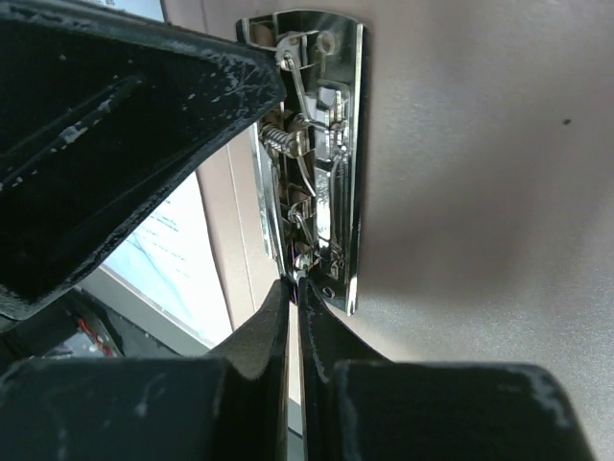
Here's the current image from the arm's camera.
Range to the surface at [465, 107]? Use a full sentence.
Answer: Seen from the camera, the surface at [465, 107] lies at a depth of 0.076 m.
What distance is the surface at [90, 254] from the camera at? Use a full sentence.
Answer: The surface at [90, 254] is at a depth of 0.085 m.
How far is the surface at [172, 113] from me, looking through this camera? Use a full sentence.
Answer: The z-distance from the camera to the surface at [172, 113] is 0.086 m.
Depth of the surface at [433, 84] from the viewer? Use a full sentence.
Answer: The camera depth at the surface at [433, 84] is 0.077 m.
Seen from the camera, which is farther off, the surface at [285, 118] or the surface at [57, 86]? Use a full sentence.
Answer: Of the surface at [285, 118] and the surface at [57, 86], the one farther from the camera is the surface at [285, 118].
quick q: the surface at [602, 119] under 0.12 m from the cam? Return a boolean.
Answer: True
